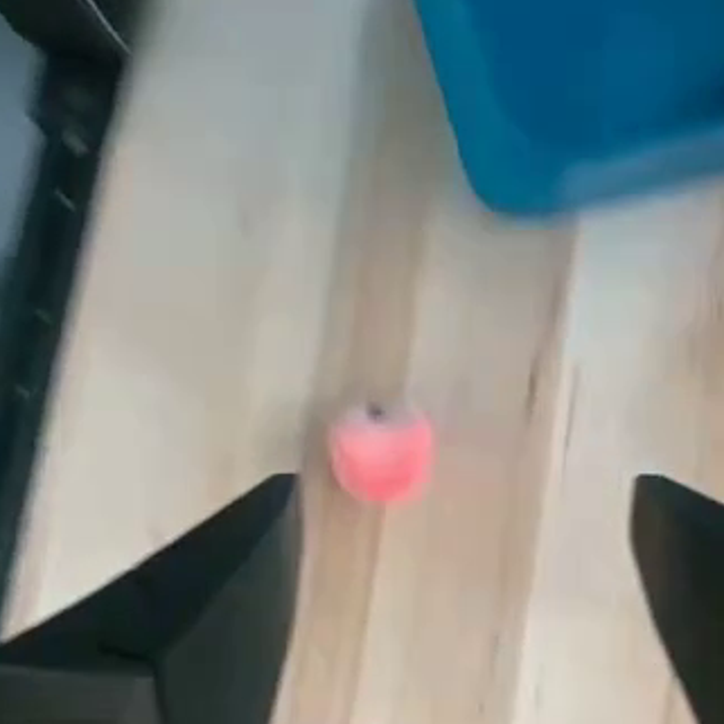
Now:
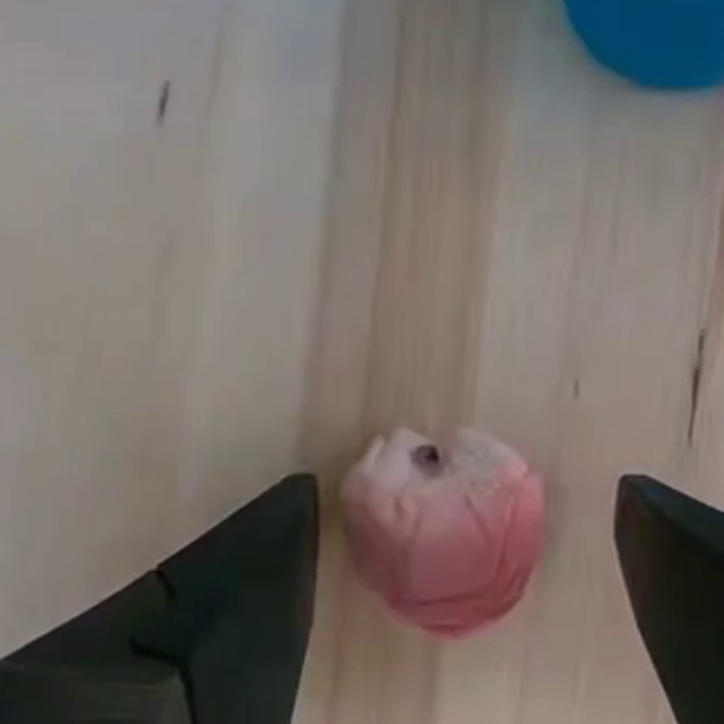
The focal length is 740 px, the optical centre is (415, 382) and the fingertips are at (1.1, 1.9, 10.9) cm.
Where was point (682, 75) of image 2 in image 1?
[524, 202]
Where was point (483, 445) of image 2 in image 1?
[406, 409]
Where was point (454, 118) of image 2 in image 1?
[402, 235]
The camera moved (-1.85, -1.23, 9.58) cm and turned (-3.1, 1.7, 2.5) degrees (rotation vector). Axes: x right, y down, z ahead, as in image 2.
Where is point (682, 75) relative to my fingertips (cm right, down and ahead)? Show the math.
Same point in image 1: (524, 202)
Lens distortion: small
Corrected for the turn = (524, 202) rotated by (3.1, -1.7, -2.5) degrees = (494, 156)
Parallax in x = 494 − 682 = -188 px
Pixels from centre = 494 − 415 = 79 px
Depth = (focal length × move right − pixels from centre × move ahead) / parallax = (740 × (-1.85) − 79 × 9.58) / (-188) = (-1369 − 756.82) / (-188) = -2125.82 / (-188) = 11.3 cm
Right of the camera = (x − centre x) × depth / focal length = (682 − 415) × 11.3 / 740 = 4.1 cm
Down from the camera = (y − centre y) × depth / focal length = (75 − 382) × 11.3 / 740 = -4.7 cm
Offset = (right, down, depth) − fingertips = (4.1, -4.7, 11.3) − (1.1, 1.9, 10.9) = (3.0, -6.6, 0.4) cm
Between the fingers? no
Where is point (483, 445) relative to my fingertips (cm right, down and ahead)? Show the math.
Same point in image 1: (406, 409)
Lens distortion: small
Corrected for the turn = (406, 409) rotated by (3.1, -1.7, -2.5) degrees = (384, 370)
Parallax in x = 384 − 483 = -99 px
Pixels from centre = 384 − 415 = -31 px
Depth = (focal length × move right − pixels from centre × move ahead) / parallax = (740 × (-1.85) − (-31) × 9.58) / (-99) = (-1369 − (-296.98)) / (-99) = -1072.02 / (-99) = 10.8 cm
Right of the camera = (x − centre x) × depth / focal length = (483 − 415) × 10.8 / 740 = 1.0 cm
Down from the camera = (y − centre y) × depth / focal length = (445 − 382) × 10.8 / 740 = 0.9 cm
Offset = (right, down, depth) − fingertips = (1.0, 0.9, 10.8) − (1.1, 1.9, 10.9) = (-0.1, -1.0, -0.1) cm
Between the fingers? yes
